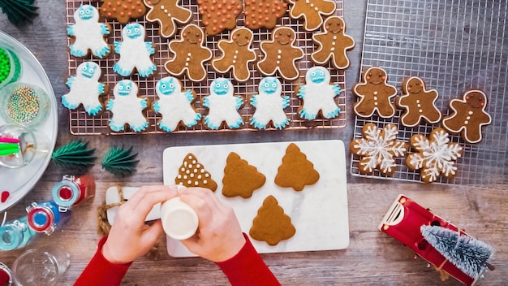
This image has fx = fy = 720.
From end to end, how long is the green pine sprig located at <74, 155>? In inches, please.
Best guess, 2.7 in.
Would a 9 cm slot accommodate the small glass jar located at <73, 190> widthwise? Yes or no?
yes
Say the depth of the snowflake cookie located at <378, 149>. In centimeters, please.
115.4 cm, roughly.
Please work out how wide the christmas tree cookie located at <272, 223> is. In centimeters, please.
About 7.8 cm across.
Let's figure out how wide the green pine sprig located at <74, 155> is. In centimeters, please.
Roughly 4.1 cm.
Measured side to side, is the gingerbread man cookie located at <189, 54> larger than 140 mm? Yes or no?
no
